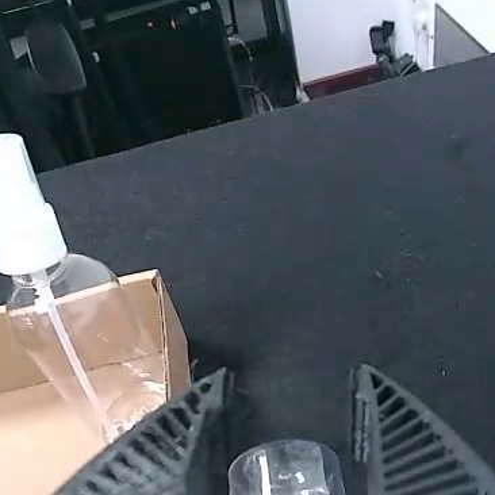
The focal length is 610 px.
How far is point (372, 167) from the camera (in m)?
0.35
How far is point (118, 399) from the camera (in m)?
0.24
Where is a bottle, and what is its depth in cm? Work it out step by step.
Position in the image: (71, 315)
Opposite edges: (6, 314), (88, 258)
Size in the image = sqrt((88 - 6)**2 + (314 - 258)**2) = 99 px
Actual size ~ 3.2 cm
Distance = focal length * actual size / size in the image = 610 * 3.2 / 99 = 19.7 cm
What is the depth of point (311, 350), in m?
0.28
